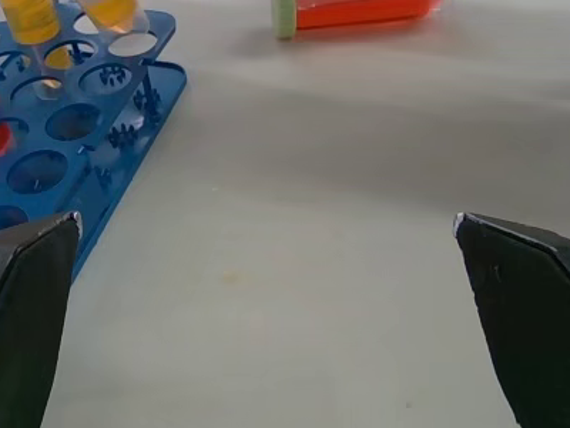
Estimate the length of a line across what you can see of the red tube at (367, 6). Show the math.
True size ≈ 11.2 cm
Endpoints: (273, 12), (442, 2)
Size in the image = √((442 − 273)² + (12 − 2)²) = 169 px
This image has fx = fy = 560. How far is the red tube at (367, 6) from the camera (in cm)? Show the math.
Depth = focal length × true size / size in the image = 560 × 11.2 / 169 = 37.1 cm
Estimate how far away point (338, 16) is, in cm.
36.2
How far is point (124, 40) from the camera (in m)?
0.305
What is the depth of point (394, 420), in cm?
20.9
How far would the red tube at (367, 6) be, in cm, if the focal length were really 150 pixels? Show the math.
Depth = focal length × true size / size in the image = 150 × 11.2 / 169 = 9.9 cm
